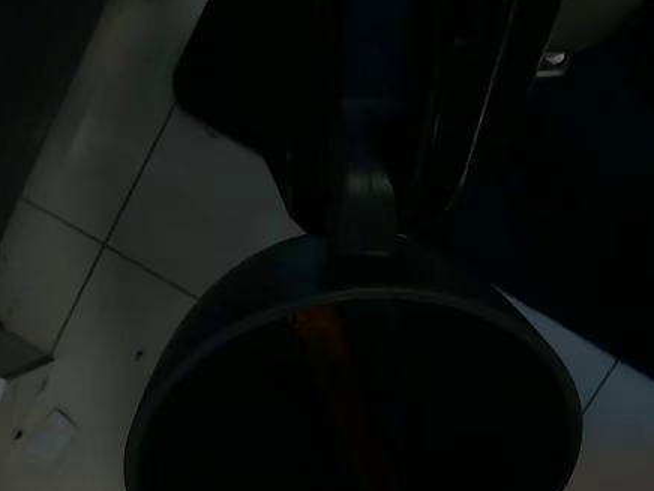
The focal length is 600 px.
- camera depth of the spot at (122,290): 25.4 in
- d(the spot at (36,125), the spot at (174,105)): 5.3 in
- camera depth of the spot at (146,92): 24.4 in
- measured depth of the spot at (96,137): 24.7 in
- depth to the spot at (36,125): 22.9 in
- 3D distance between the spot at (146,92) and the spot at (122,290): 8.4 in
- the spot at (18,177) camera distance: 23.5 in
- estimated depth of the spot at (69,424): 26.1 in
